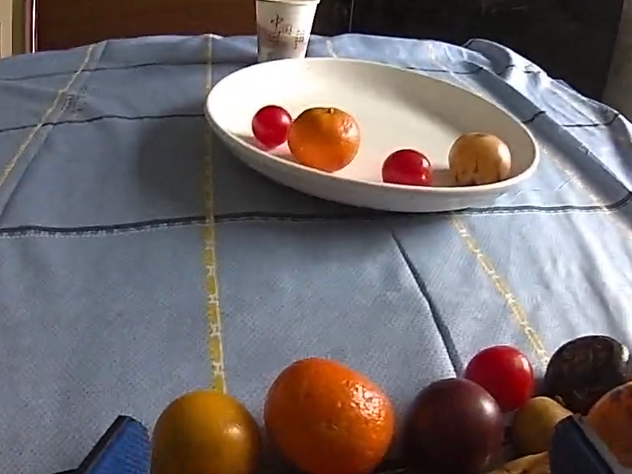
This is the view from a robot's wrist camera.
Pushing the large orange located at x=331, y=420 to the plate located at x=397, y=106 moves it, in depth from the camera, farther
Measured against the tan round fruit located at x=206, y=435, the large orange located at x=331, y=420 falls to the right in the image.
Pushing the tan round fruit located at x=206, y=435 to the plate located at x=397, y=106 moves it, in depth from the camera, farther
Toward the plate located at x=397, y=106, the tan round fruit located at x=206, y=435 must move in the image in this vertical direction: up.
